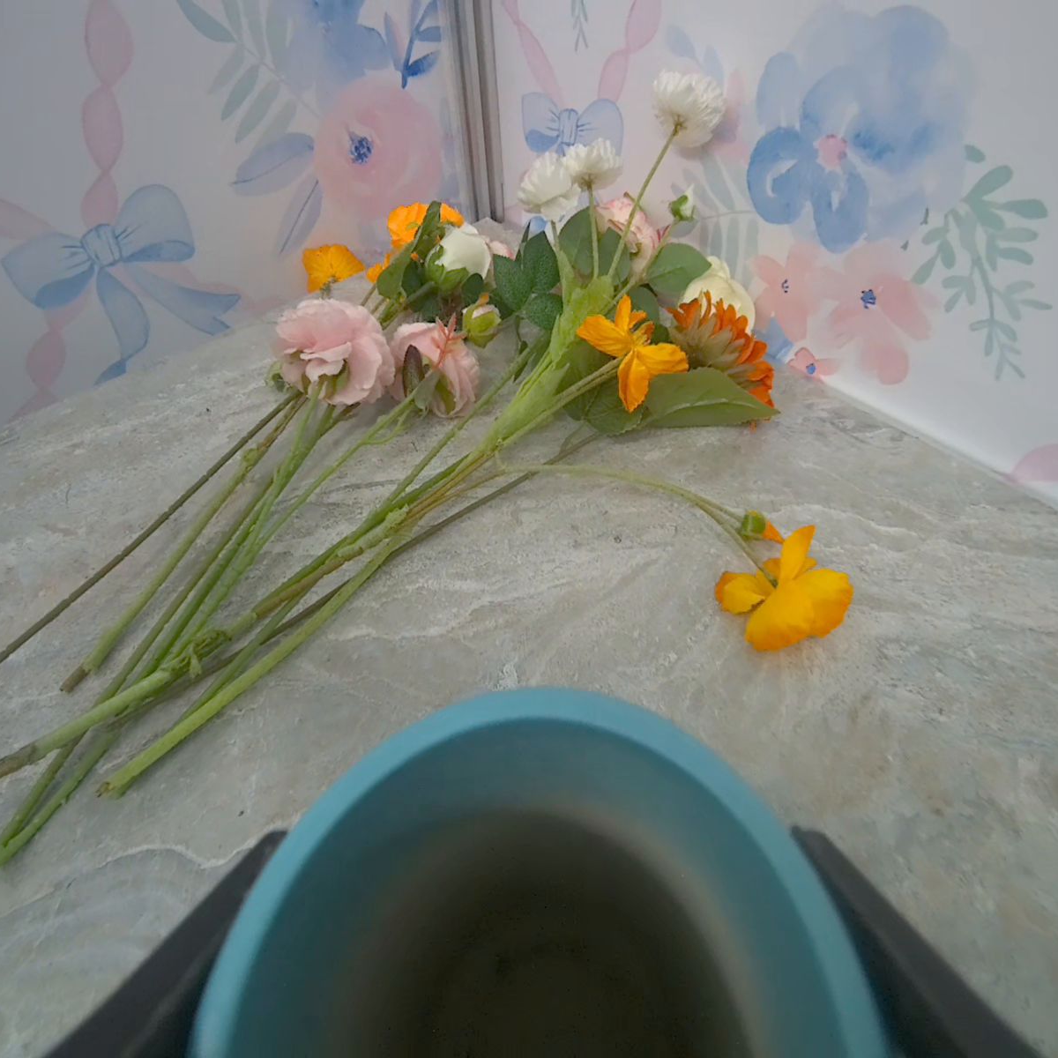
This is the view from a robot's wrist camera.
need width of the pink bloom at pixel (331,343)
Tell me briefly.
About 2.9 inches, judging by the image.
